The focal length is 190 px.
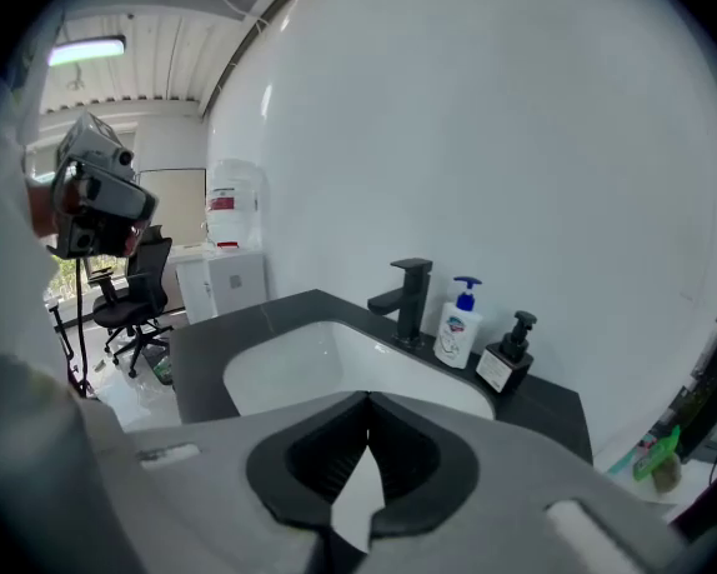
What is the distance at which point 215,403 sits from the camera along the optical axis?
21.7 centimetres

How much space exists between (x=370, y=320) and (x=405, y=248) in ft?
0.675

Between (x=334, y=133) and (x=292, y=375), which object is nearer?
(x=292, y=375)

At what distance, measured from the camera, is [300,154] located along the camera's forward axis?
616mm

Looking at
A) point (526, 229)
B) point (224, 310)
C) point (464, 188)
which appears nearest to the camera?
point (526, 229)

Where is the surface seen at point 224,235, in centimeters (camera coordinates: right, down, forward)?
(-66.2, -25.6, 81.3)

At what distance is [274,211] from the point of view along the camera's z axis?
0.804m

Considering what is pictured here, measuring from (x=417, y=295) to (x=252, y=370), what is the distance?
1.181 ft

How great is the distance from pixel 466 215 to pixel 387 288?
25.6 cm

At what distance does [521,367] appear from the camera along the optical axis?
0.745 feet

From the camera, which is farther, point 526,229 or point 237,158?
point 237,158

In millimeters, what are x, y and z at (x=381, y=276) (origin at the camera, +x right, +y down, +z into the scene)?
(61, -27, 496)

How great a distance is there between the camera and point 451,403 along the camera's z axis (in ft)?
0.938

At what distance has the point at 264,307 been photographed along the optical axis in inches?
20.65

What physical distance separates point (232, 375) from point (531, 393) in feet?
1.780

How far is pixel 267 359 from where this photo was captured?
0.367 meters

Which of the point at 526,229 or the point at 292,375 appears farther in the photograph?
the point at 292,375

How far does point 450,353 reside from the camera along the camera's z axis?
0.314 meters

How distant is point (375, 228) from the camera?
478mm

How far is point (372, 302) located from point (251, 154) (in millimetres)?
1183

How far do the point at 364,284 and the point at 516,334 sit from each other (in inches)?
15.42

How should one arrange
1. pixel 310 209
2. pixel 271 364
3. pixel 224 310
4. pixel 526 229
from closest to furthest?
pixel 526 229
pixel 271 364
pixel 310 209
pixel 224 310

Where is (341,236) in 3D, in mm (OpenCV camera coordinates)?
(-52, -152, 561)
